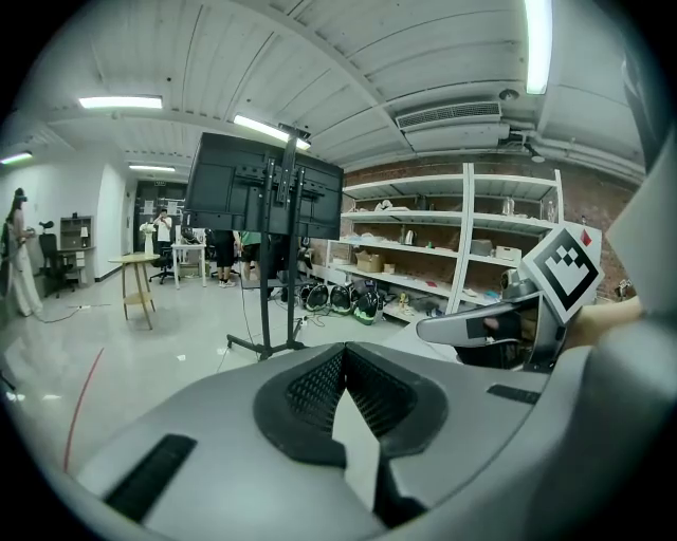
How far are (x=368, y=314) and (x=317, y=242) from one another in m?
2.526

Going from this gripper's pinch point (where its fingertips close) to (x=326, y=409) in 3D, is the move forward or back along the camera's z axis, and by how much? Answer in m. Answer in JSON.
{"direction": "back", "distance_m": 0.031}

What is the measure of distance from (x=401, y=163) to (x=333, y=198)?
6.564ft

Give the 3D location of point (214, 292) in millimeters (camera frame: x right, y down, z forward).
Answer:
(-2145, 420, 2272)

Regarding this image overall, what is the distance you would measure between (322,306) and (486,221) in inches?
89.41

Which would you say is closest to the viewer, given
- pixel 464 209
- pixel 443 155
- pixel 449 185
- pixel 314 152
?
pixel 464 209

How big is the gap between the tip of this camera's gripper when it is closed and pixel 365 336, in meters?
1.760

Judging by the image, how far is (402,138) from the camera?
2005mm

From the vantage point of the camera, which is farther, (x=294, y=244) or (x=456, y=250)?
(x=456, y=250)

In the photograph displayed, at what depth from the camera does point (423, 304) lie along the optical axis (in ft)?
6.983

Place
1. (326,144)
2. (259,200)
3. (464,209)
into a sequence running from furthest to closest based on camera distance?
1. (326,144)
2. (464,209)
3. (259,200)

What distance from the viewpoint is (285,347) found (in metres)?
1.196

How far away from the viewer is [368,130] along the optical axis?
2144 millimetres

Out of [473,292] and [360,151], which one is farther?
[360,151]

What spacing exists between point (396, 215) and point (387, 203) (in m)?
0.294

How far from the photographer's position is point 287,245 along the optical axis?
2.241 meters

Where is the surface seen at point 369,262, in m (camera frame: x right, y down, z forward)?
(0.388, -0.066, 2.178)

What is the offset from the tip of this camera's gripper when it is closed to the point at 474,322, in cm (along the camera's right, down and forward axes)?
(11.4, -0.2, 0.8)

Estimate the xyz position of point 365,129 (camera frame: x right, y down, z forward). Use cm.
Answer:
(39.1, -225.7, 212.1)

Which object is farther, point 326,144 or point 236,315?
point 326,144

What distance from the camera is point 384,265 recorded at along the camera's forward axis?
223.8cm

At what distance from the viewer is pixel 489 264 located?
67.55 inches

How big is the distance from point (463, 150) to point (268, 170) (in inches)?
101.51

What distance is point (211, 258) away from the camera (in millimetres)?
3401

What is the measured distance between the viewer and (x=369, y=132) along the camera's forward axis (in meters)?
2.194

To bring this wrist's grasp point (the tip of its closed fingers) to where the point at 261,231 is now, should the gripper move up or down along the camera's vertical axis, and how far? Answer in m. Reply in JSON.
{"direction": "up", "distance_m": 0.284}

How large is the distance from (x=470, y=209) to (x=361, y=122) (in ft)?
6.675
